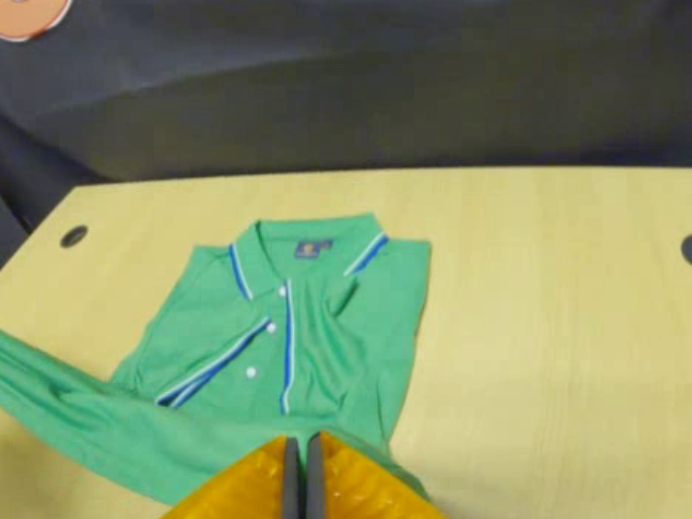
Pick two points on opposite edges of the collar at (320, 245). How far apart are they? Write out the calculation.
Actual size: about 17.1 cm
Edges: (234, 265), (384, 231)
Size in the image = sqrt((384 - 234)^2 + (265 - 231)^2) = 154 px
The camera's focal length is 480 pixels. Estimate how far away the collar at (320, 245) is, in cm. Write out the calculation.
Distance from the camera = focal length * actual size / size in the image = 480 * 17.1 / 154 = 53.3 cm
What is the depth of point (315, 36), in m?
0.48
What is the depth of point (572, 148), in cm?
48.8
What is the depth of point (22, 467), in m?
0.38
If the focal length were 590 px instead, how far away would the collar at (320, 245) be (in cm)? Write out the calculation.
Distance from the camera = focal length * actual size / size in the image = 590 * 17.1 / 154 = 65.5 cm
